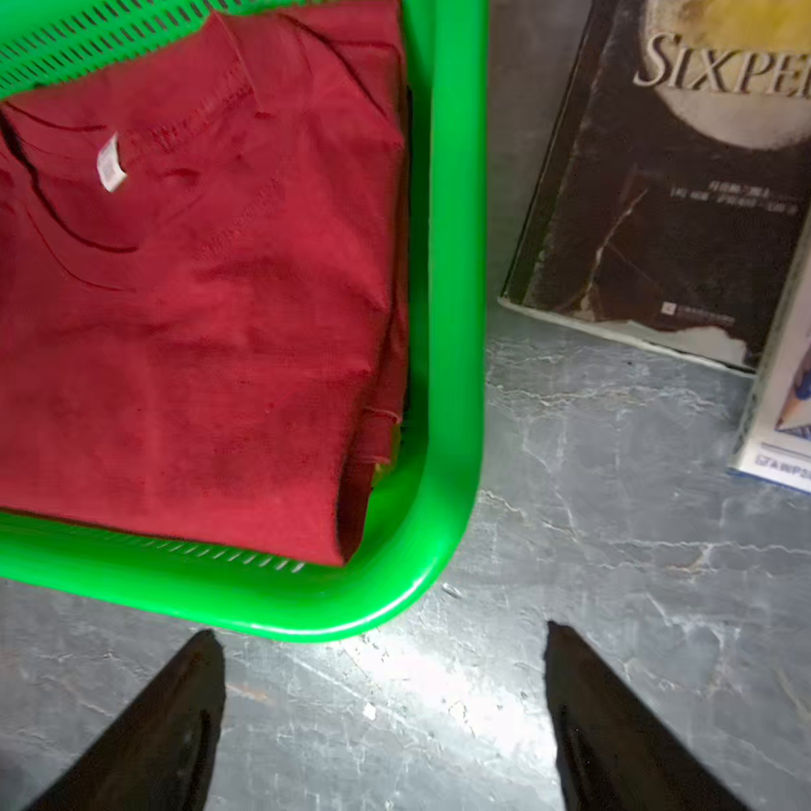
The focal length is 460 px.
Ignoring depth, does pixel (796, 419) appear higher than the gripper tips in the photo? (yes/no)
yes

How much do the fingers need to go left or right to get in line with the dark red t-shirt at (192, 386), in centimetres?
left 8.9 cm

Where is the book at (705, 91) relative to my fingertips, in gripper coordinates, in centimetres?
right 13.4 cm, up 11.0 cm and forward 15.8 cm

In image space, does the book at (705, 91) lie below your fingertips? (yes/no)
no

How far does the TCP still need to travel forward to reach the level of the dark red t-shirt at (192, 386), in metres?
~0.132 m

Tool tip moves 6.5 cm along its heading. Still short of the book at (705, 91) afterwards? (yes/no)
yes

